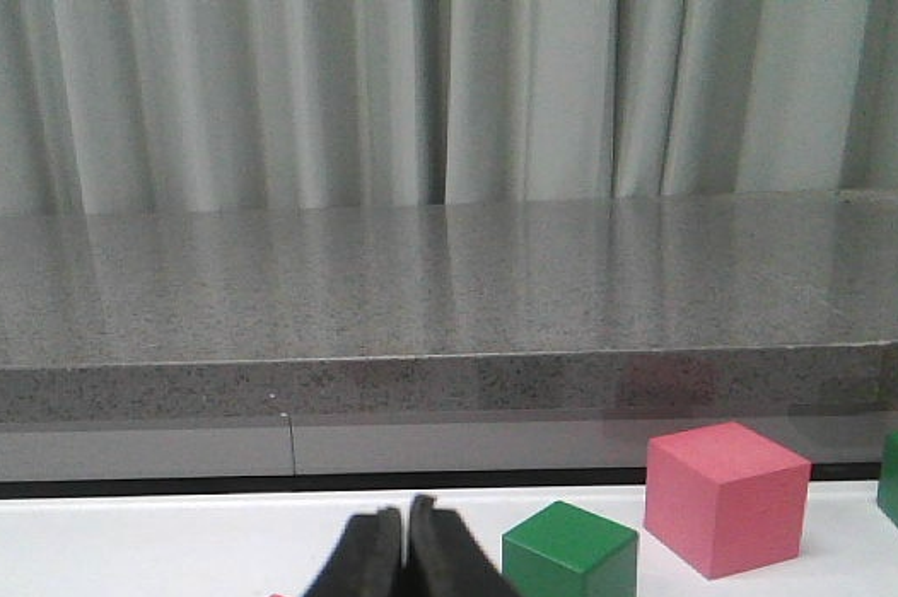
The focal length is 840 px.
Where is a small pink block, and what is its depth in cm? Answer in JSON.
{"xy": [726, 498], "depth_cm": 44.1}
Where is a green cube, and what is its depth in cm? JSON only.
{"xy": [569, 558], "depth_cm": 39.6}
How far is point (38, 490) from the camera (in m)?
0.581
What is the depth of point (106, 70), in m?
1.054
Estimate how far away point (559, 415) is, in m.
0.542
